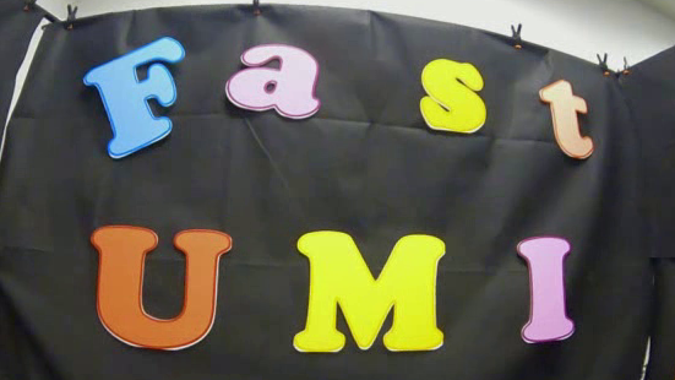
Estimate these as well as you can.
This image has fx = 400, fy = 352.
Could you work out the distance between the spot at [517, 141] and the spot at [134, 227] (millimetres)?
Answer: About 942 millimetres
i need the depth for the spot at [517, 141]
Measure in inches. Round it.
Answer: About 37 inches
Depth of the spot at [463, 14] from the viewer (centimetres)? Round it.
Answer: About 106 centimetres
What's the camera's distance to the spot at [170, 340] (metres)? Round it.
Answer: About 0.67 metres
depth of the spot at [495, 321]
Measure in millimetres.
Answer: About 797 millimetres
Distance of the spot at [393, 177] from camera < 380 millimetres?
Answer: No
